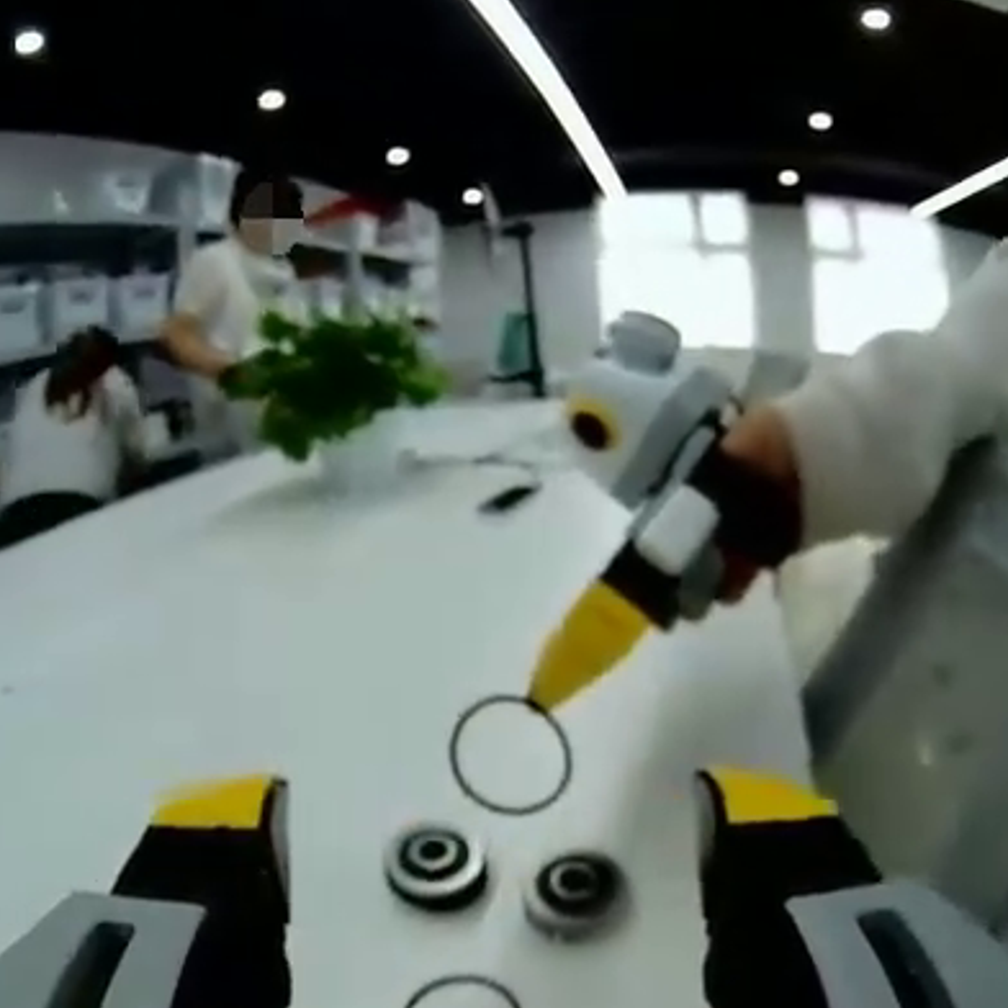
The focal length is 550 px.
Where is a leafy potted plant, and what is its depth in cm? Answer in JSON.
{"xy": [327, 381], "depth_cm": 78.2}
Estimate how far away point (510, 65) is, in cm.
274.6
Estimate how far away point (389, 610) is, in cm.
46.7
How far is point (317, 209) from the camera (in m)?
3.577
